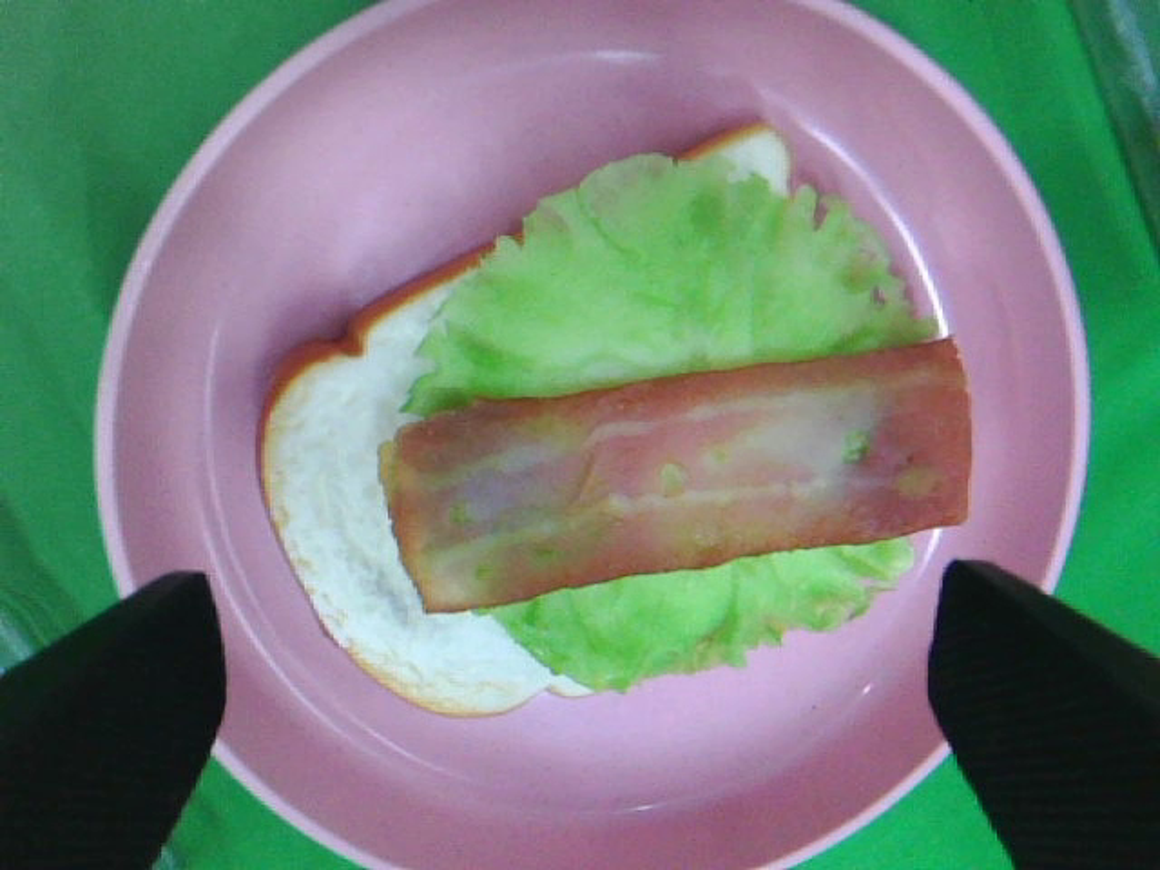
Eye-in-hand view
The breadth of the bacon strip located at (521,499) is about 4.3 cm.
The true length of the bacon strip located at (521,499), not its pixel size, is 12.5 cm.
